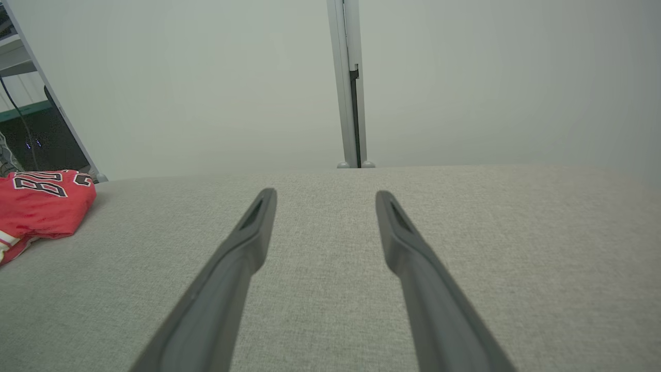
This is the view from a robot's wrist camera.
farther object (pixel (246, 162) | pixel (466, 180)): Pixel (246, 162).
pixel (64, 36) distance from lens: 70 cm.
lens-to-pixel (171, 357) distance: 5 cm.
